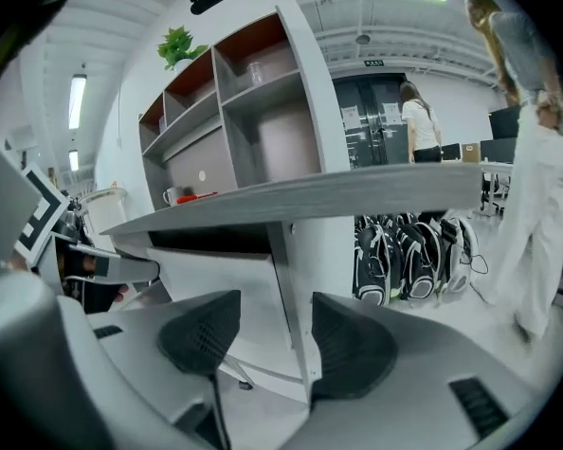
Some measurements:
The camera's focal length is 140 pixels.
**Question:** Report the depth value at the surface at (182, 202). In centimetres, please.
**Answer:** 23.1 cm

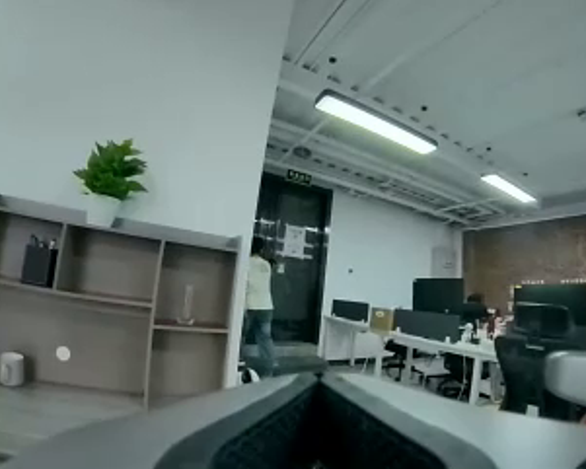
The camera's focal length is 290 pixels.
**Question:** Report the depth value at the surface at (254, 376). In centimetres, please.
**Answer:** 219.6 cm

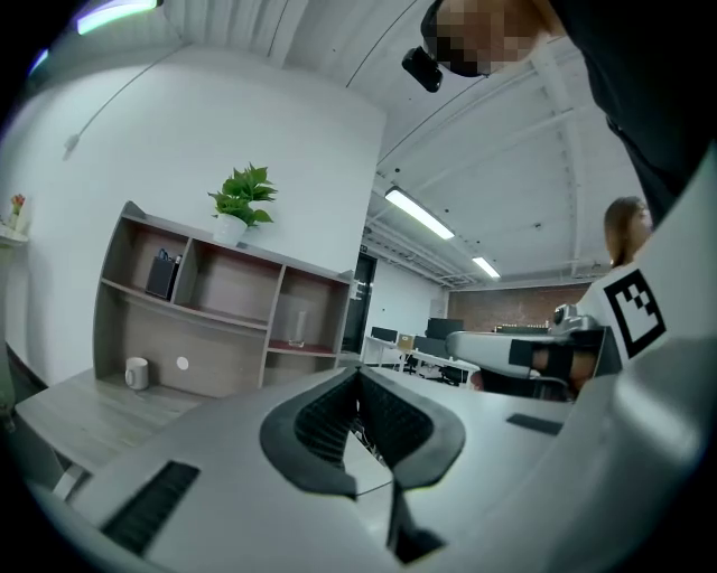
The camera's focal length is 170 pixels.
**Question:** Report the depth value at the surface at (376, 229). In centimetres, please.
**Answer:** 285.2 cm

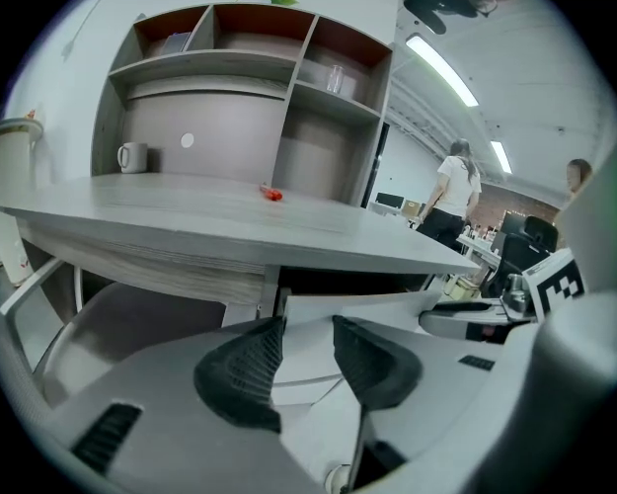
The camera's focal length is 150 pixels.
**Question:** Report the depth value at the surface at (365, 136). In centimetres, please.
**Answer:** 37.2 cm

